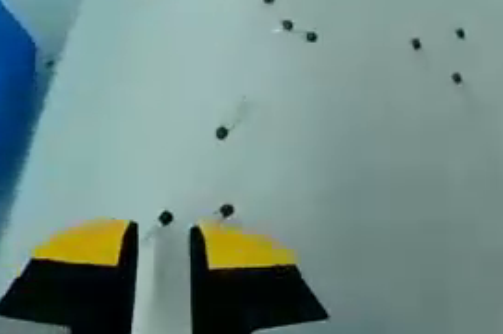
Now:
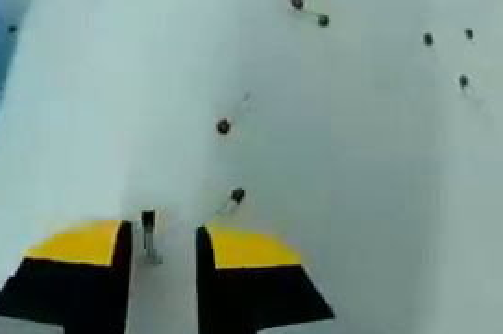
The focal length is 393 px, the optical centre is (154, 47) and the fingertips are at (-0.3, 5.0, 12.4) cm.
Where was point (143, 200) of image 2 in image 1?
[161, 202]
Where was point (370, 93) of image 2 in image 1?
[362, 98]
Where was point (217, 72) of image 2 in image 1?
[221, 90]
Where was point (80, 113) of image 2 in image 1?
[106, 130]
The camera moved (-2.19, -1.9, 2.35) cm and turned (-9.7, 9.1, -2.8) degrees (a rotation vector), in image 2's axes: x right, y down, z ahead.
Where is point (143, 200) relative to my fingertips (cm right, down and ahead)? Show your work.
Same point in image 1: (161, 202)
Lens distortion: small
With the camera's turn undone = (161, 202) rotated by (9.7, -9.1, 2.8) degrees = (94, 129)
Parallax in y = 129 − 200 = -71 px
Pixels from centre = 129 − 47 = 82 px
Depth = (focal length × move down − pixels from centre × move ahead) / parallax = (393 × (-1.9) − 82 × 2.35) / (-71) = (-746.7 − 192.7) / (-71) = -939.4 / (-71) = 13.2 cm
Right of the camera ≈ -0.4 cm
Down from the camera ≈ 5.4 cm
From the fingertips = (right, down, depth) − fingertips = (-0.4, 5.4, 13.2) − (-0.3, 5.0, 12.4) = (-0.1, 0.4, 0.8) cm
Between the fingers? maybe
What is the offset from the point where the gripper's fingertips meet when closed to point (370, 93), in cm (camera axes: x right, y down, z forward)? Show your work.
Same point in image 1: (362, 98)
Lens distortion: significant, but it mostly cancels in the depth
With the camera's turn undone = (362, 98) rotated by (9.7, -9.1, 2.8) degrees = (285, 38)
Parallax in x = 285 − 370 = -85 px
Pixels from centre = 285 − 154 = 131 px
Depth = (focal length × move right − pixels from centre × move ahead) / parallax = (393 × (-2.19) − 131 × 2.35) / (-85) = (-860.67 − 307.85) / (-85) = -1168.52 / (-85) = 13.7 cm
Right of the camera ≈ 8.4 cm
Down from the camera ≈ 1.8 cm
From the fingertips = (right, down, depth) − fingertips = (8.4, 1.8, 13.7) − (-0.3, 5.0, 12.4) = (8.7, -3.2, 1.3) cm
Between the fingers? no
